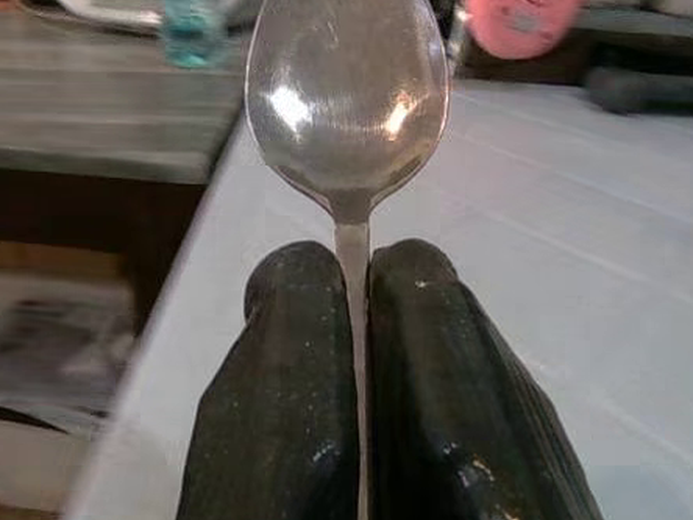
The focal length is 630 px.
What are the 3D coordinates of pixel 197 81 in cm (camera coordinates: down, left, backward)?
(-17.3, 14.5, -59.7)

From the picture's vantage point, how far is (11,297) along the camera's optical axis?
1024 mm

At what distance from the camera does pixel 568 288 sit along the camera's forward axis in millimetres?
312

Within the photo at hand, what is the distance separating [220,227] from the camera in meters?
0.332

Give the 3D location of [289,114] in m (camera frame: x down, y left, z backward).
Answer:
(-0.028, 0.011, -0.121)

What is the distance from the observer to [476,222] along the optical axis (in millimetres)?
368

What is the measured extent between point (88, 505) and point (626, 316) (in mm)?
235

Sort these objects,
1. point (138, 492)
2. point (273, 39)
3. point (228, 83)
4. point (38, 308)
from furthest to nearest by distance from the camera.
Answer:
point (38, 308)
point (228, 83)
point (138, 492)
point (273, 39)

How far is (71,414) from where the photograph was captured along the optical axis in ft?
2.739

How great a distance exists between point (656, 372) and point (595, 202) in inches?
7.12

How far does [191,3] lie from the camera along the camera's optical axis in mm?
613

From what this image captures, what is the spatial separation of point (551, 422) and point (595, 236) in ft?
1.058

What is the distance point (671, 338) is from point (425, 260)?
0.753 feet

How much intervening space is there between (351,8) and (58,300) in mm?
1022

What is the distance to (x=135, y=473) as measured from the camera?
0.600 feet

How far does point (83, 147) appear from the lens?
1.379ft

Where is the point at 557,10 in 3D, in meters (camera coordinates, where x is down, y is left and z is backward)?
(-0.249, -0.209, -0.640)

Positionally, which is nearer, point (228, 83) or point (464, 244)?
point (464, 244)

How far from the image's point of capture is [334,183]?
11.9 cm

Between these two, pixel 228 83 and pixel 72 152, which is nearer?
pixel 72 152

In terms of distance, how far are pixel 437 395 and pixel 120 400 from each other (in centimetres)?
17.1

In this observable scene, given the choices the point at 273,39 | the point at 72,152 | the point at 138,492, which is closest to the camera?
the point at 273,39
